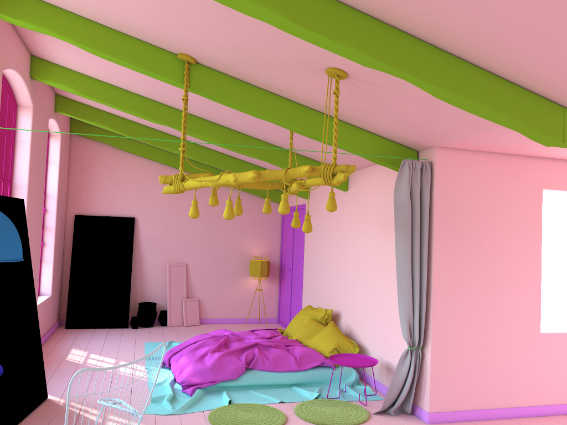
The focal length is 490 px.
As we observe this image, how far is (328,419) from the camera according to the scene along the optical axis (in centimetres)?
508

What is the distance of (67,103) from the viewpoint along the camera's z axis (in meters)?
8.15

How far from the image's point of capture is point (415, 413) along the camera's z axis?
5375 mm

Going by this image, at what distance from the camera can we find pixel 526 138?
15.4 feet

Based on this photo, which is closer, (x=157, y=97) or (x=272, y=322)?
(x=157, y=97)

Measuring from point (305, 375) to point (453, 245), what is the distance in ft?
8.25

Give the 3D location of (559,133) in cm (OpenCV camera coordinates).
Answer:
(203, -63, 362)

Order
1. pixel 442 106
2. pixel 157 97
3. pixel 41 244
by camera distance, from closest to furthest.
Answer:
1. pixel 442 106
2. pixel 157 97
3. pixel 41 244

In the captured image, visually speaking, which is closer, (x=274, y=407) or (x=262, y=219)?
(x=274, y=407)

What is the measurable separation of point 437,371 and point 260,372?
2.18 m

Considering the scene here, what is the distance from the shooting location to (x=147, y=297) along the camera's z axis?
10189 mm

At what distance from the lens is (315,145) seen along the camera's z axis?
6614 mm

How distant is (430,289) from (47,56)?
543 cm

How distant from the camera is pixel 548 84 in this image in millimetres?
3409

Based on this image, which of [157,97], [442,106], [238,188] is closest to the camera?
[442,106]

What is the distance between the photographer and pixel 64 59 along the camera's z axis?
20.1 ft

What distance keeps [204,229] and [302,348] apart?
4.63 metres

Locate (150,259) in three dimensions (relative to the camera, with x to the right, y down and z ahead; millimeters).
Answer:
(-2765, 857, 10240)

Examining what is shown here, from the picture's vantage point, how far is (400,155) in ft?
18.1

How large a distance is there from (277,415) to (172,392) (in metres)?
1.33

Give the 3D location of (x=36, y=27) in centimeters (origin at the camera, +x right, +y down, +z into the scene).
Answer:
(-228, -177, 454)

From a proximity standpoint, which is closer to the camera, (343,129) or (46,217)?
(343,129)

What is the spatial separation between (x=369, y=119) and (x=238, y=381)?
3.48m
